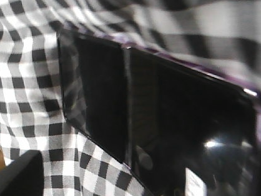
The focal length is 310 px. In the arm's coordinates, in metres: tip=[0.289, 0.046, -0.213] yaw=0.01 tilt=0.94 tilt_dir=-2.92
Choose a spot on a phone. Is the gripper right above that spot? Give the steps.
Phone: at (192, 136)
Spot straight below the gripper: (179, 152)
Gap right in the picture ≈ 0.005 m
Gap up in the picture ≈ 0.012 m
Picture right, in the arm's axes = (cos(yaw), sin(yaw)) = (cos(0.01), sin(0.01)) = (1.000, 0.010)
Picture up, in the arm's axes = (-sin(yaw), cos(yaw)) = (-0.010, 1.000)
Move = gap right × picture right + gap up × picture up = 0.005 × (1.000, 0.010) + 0.012 × (-0.010, 1.000) = (0.005, 0.012) m
New position = tip + move = (0.289, 0.046) + (0.005, 0.012) = (0.294, 0.058) m
Distance to move = √(0.005² + 0.012²) = 0.013 m
Lined up (within 0.02 m)? 0.013 < 0.02, so yes
